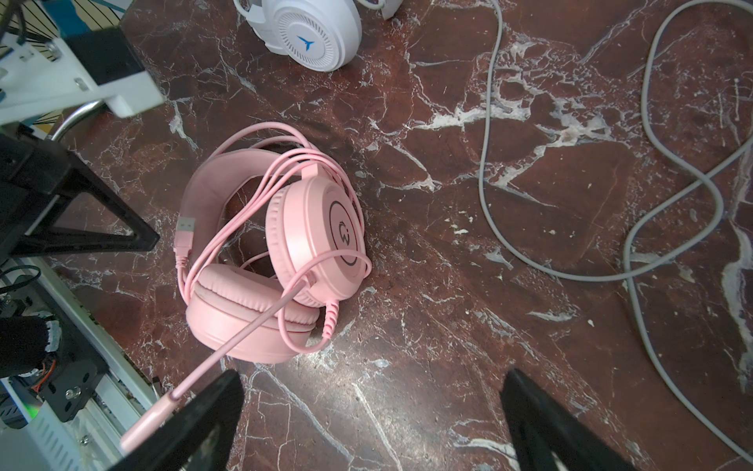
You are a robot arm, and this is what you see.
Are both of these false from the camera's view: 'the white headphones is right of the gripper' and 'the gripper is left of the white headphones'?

yes

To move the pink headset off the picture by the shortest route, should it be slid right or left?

left

